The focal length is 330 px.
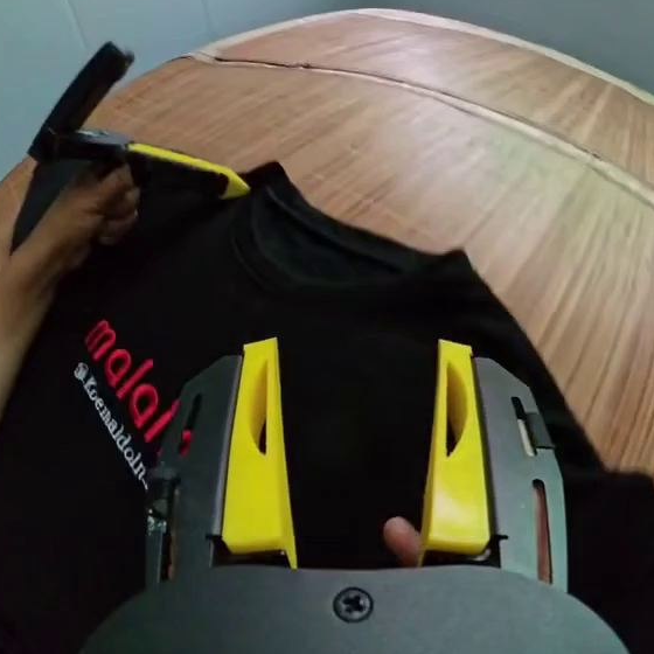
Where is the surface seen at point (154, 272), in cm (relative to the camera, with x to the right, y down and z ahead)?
(-17.5, -5.7, 31.0)

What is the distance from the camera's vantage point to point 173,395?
0.242 meters

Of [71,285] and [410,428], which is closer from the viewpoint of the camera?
[410,428]

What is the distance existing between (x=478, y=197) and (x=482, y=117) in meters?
0.224

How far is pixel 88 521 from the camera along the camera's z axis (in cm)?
19.6

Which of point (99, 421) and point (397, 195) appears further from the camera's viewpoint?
point (397, 195)

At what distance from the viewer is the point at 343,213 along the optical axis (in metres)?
0.327

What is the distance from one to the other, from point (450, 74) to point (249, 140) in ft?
1.452

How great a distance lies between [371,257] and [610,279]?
9.68 inches

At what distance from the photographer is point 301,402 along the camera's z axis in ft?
0.745

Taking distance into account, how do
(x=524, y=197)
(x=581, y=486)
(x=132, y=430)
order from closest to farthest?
(x=581, y=486) → (x=132, y=430) → (x=524, y=197)

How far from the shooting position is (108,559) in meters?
0.179

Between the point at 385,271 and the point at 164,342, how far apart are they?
201mm

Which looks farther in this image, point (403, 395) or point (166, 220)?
point (166, 220)

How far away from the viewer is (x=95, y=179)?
27.9cm

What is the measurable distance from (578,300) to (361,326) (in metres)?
0.205

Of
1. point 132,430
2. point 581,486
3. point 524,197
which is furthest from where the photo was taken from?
point 524,197

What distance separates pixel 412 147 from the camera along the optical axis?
0.382m

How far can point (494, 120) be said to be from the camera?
415mm

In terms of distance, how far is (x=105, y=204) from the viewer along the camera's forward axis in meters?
0.287

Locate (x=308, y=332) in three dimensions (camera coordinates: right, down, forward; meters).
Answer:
(-0.014, 0.004, 0.254)

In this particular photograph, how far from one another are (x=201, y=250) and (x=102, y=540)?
0.273 metres

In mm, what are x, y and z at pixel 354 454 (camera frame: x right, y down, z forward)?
(17, 83, 203)
